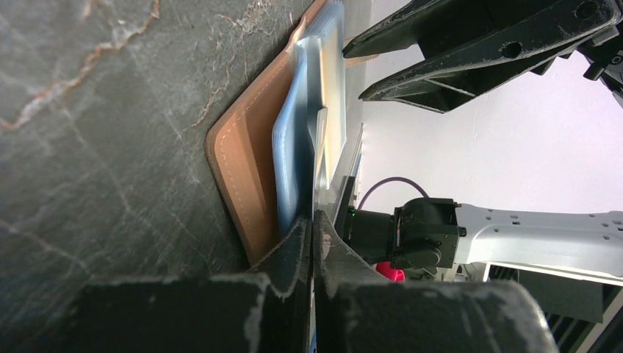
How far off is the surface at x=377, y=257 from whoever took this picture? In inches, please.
About 16 in from the camera.
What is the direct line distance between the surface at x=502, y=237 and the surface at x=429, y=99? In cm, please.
It comes to 24 cm.
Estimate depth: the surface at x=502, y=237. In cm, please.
Approximately 36 cm.
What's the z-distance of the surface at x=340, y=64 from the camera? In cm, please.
The surface at x=340, y=64 sits about 19 cm away.
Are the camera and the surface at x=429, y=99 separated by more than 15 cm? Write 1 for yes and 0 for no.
1
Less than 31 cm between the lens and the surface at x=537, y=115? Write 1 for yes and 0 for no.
0
